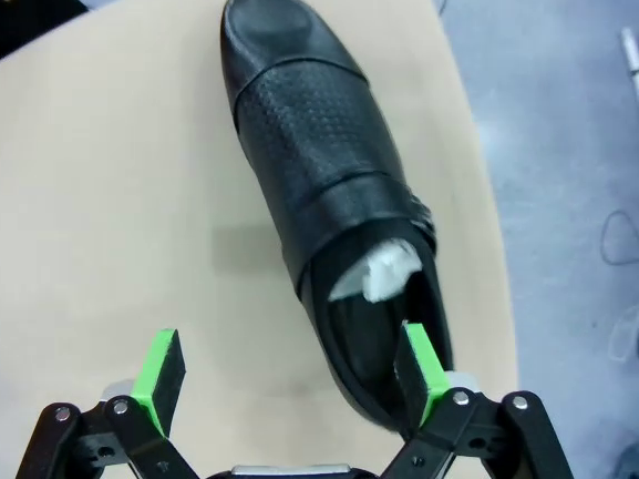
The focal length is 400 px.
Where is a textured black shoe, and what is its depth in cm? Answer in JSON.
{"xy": [357, 234], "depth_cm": 16.3}
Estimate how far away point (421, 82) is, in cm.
24.9
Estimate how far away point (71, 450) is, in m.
0.077
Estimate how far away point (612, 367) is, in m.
1.273
